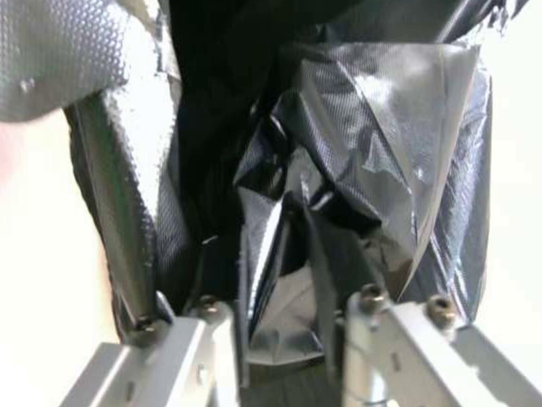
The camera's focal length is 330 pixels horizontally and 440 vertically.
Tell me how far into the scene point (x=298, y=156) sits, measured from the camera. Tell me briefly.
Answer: Roughly 13.2 cm from the viewpoint.
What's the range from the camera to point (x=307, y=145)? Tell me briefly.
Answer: Roughly 13.2 cm.
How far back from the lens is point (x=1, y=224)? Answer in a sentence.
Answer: Its depth is about 42.8 cm.
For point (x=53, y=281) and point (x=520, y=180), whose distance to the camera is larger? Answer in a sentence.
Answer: Point (x=53, y=281), it's more distant.
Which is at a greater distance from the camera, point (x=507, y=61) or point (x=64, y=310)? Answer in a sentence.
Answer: Point (x=64, y=310) is further away.
